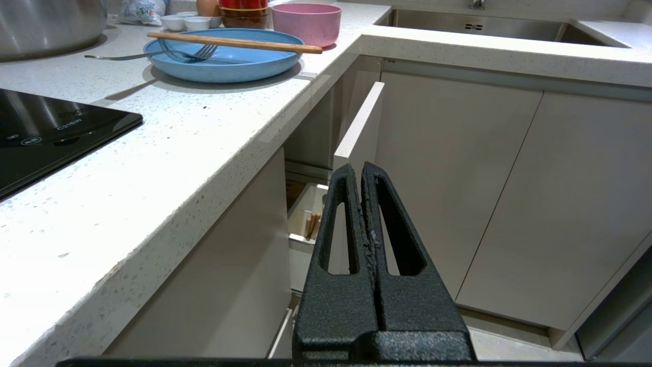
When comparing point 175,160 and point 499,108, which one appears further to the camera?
point 499,108

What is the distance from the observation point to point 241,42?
41.3cm

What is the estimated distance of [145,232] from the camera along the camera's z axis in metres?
0.19

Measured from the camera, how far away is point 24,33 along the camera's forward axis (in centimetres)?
42.0

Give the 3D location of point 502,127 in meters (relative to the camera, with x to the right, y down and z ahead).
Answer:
(0.366, -0.126, 0.681)

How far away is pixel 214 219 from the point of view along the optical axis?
26.0cm

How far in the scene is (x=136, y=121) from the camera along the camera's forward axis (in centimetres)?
29.3

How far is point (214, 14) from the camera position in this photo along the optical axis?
2.011 feet

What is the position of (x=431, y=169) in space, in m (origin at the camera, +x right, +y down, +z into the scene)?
(0.252, -0.044, 0.788)

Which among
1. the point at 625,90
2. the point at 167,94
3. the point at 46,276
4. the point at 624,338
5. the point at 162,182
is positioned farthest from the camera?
the point at 624,338

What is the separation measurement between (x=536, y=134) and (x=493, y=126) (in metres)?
0.08

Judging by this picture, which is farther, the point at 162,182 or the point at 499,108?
the point at 499,108

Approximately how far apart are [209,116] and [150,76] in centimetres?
14.4

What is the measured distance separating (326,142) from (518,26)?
2.506 ft

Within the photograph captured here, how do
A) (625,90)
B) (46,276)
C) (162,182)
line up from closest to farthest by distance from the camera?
(46,276) < (162,182) < (625,90)

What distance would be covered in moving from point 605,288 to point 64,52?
47.99 inches

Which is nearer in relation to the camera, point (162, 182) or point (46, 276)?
point (46, 276)

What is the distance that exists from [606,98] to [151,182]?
75.0 centimetres

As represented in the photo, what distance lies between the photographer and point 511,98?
64.5cm

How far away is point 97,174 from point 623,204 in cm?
92.5

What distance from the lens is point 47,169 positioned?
0.746 ft

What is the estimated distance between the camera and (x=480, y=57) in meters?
0.61

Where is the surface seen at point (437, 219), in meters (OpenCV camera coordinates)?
(0.294, 0.081, 0.867)
